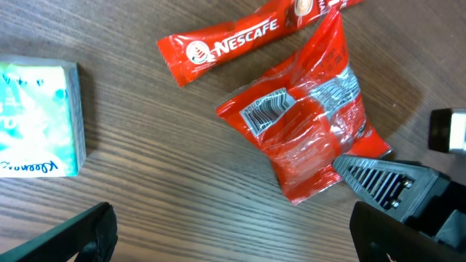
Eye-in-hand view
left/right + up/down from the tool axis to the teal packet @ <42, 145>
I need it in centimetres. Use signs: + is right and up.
[-11.5, 0.2]
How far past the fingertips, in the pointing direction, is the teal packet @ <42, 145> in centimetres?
5.3
